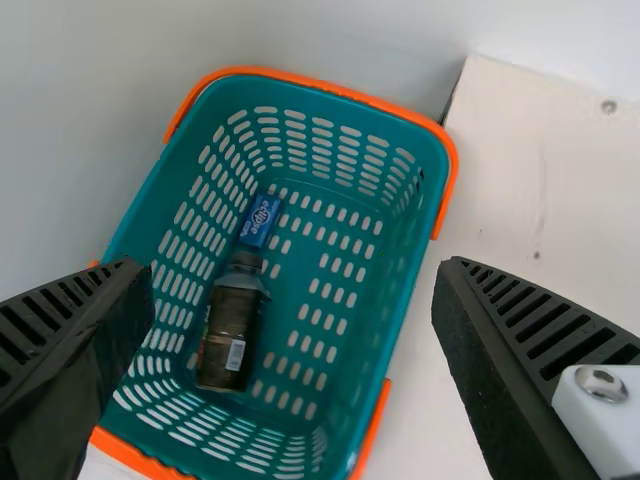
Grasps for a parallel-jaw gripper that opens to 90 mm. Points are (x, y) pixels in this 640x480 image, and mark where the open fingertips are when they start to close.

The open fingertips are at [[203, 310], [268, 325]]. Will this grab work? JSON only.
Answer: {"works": true}

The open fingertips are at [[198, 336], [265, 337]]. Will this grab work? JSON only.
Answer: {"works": true}

